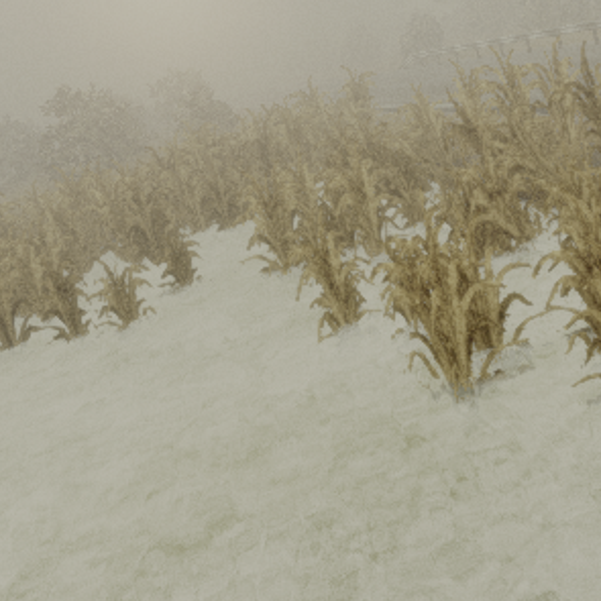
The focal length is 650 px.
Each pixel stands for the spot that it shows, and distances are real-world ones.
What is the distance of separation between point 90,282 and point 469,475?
32.3 feet

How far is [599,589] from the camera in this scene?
13.3 ft

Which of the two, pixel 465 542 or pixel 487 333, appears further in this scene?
pixel 487 333

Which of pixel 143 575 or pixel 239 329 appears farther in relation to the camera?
pixel 239 329

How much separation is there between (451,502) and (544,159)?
4.74 m

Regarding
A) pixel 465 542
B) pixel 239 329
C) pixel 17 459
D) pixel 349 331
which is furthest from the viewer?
pixel 239 329

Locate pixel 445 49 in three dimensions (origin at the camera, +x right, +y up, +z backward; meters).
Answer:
(7.18, 12.49, -30.25)

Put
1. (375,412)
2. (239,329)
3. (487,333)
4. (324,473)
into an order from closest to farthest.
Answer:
(487,333), (324,473), (375,412), (239,329)

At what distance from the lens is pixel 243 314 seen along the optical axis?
33.5ft

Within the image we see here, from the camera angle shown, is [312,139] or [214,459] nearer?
[214,459]

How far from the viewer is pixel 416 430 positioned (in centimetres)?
610

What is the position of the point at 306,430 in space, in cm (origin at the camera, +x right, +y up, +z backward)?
(12, -119, -678)

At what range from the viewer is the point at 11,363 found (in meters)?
10.6

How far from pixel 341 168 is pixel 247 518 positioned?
19.8 feet

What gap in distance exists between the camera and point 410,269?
5.21m

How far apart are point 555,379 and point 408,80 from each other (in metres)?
22.5

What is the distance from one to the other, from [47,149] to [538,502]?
80.6 ft

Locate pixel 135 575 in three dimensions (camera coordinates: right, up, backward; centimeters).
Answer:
(-119, -202, -587)

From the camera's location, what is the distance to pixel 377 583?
4793 mm

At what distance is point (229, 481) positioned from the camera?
6519mm

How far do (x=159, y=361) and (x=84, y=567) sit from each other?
3657 millimetres

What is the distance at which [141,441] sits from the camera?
25.7 feet
